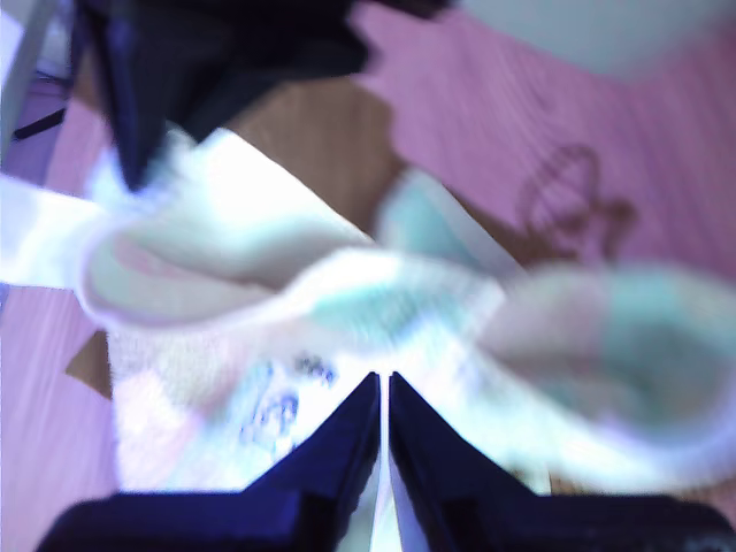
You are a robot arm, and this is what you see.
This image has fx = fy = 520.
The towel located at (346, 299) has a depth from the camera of 0.22 meters.
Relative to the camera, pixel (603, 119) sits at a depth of 0.34 meters.
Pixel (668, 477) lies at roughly 0.23 meters from the camera.
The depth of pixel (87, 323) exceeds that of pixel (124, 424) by 0.04 meters.
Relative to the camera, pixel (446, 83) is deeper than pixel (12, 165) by 0.05 meters.
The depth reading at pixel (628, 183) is 0.32 meters.
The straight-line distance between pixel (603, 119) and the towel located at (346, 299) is 0.23 meters.
